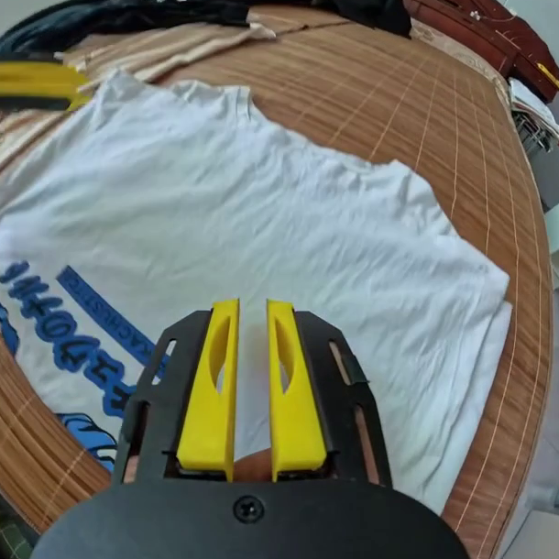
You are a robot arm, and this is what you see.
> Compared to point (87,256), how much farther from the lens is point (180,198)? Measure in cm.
That's about 6.0 cm.
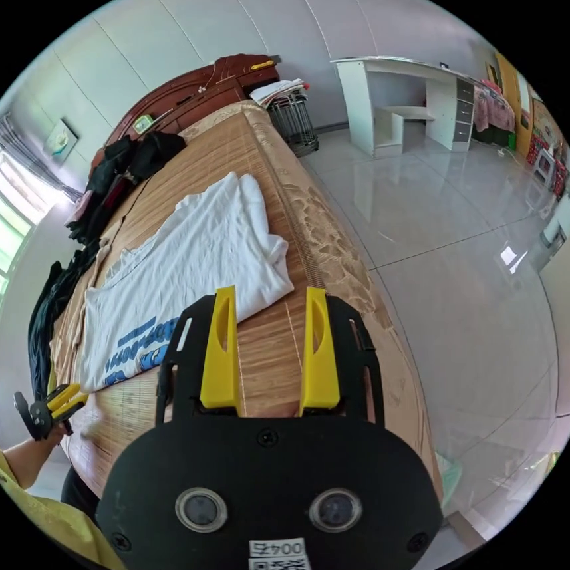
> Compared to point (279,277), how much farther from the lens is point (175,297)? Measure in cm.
That's about 6.1 cm.
